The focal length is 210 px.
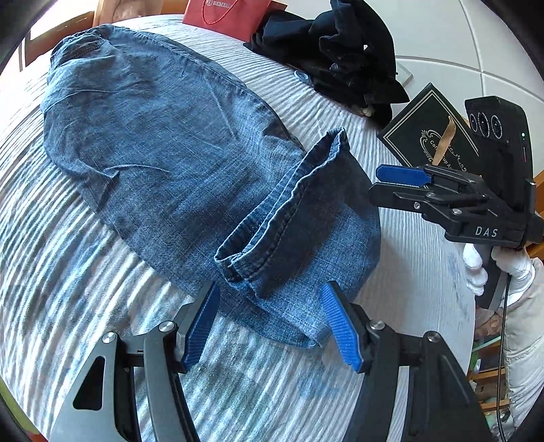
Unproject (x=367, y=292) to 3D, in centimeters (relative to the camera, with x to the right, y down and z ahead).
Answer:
(8.9, 5.4, 17.3)

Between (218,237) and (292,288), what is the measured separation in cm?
5.8

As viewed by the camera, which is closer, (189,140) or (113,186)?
(113,186)

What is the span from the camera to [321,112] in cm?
29.0

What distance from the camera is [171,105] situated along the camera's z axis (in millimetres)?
167

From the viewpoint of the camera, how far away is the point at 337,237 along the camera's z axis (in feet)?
0.44

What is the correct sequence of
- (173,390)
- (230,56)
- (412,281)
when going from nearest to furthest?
(173,390), (412,281), (230,56)

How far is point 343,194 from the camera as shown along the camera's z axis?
0.14m

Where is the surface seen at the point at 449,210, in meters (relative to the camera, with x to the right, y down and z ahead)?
(0.114, -0.015, 0.097)

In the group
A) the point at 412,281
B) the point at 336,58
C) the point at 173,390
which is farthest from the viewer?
the point at 336,58

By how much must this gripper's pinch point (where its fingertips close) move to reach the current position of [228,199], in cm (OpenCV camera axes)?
(-2.9, -5.9, 1.7)

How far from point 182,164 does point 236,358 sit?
142mm

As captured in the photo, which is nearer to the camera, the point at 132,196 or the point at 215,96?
the point at 132,196

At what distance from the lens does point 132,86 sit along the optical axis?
15.3cm

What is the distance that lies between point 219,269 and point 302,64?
1.402ft

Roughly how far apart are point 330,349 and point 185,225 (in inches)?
5.35

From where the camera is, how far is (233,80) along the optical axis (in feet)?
0.59

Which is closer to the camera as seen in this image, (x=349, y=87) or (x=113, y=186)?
(x=113, y=186)

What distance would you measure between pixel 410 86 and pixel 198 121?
73.1 cm

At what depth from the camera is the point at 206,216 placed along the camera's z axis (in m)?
0.14

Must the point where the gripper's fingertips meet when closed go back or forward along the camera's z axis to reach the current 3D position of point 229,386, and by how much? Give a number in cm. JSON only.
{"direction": "back", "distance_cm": 2.4}

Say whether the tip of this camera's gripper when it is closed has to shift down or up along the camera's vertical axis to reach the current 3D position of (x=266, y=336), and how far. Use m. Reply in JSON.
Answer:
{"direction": "down", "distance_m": 0.034}

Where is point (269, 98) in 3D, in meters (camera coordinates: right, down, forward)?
(-0.002, -0.190, 0.251)

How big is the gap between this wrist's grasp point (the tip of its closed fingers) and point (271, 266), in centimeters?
1.9

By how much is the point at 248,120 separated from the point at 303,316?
0.17 metres

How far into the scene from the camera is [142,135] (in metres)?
0.14

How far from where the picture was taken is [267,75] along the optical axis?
28.9 centimetres
